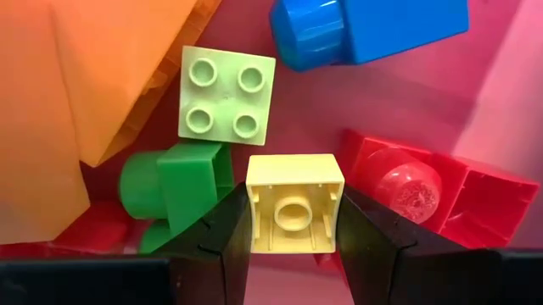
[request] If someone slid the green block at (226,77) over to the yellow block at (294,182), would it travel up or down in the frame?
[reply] Down
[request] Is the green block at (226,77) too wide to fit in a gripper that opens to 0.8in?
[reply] Yes
